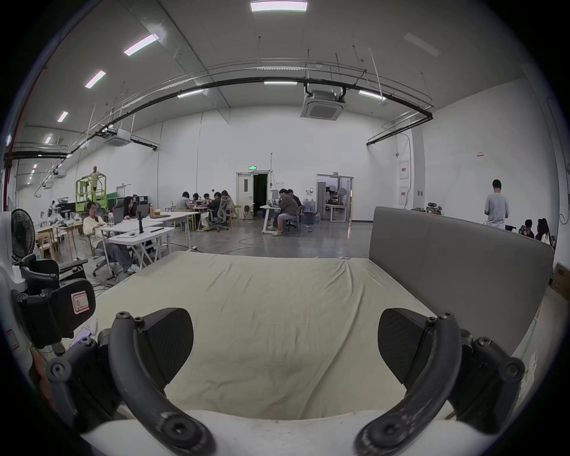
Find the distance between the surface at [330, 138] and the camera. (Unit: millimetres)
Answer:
Approximately 6725 millimetres.
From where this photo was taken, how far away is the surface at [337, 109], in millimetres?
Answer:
It's about 3376 millimetres away.
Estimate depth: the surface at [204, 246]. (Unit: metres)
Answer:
3.330 metres from the camera.
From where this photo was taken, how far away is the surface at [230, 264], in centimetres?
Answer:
Close to 132.9 centimetres.
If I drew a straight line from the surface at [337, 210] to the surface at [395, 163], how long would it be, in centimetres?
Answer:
roughly 388.6 centimetres
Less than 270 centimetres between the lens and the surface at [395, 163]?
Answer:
Nope
